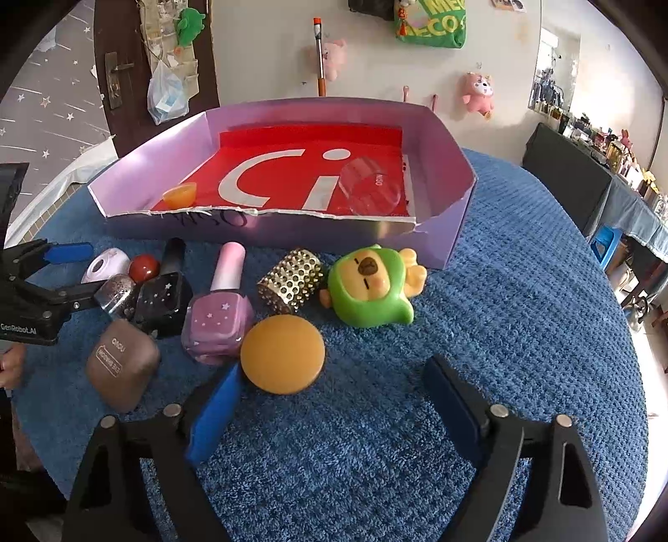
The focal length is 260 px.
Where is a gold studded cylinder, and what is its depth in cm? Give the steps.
Location: (291, 279)
Opposite edges: (276, 264), (309, 298)
Size in pixels = √((309 - 276)² + (298 - 264)²) = 47 px
True size ≈ 2.5 cm
Distance from the camera = focal length × true size / size in pixels = 260 × 2.5 / 47 = 13.8 cm
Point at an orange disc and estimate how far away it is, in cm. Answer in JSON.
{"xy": [283, 359], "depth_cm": 10.5}
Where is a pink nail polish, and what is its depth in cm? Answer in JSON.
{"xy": [219, 311], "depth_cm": 11.8}
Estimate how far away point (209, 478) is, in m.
0.082
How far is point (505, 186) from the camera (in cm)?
25.2
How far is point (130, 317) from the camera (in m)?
0.129
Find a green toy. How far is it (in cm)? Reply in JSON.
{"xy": [368, 285], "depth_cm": 11.3}
